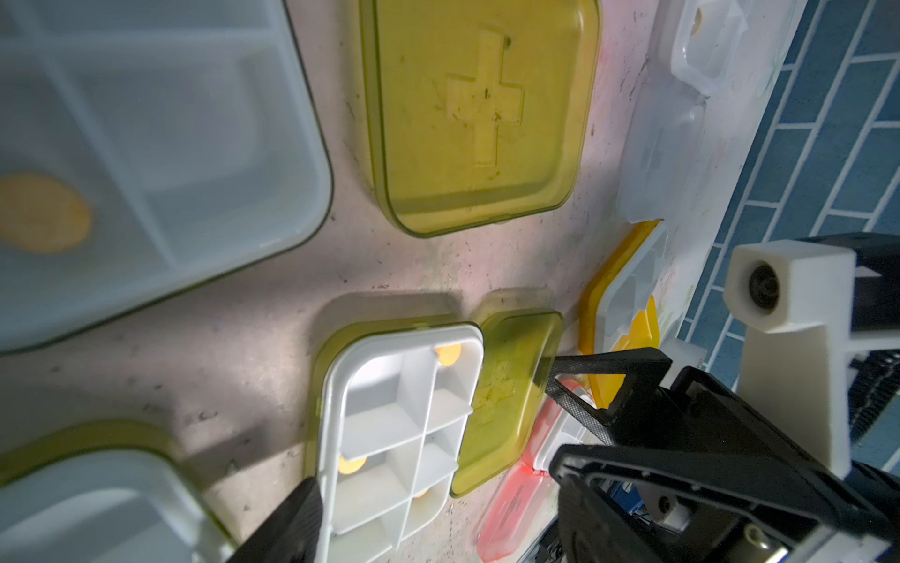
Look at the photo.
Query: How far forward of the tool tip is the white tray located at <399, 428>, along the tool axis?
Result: 1.9 cm
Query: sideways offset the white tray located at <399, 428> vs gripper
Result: 1.5 cm left
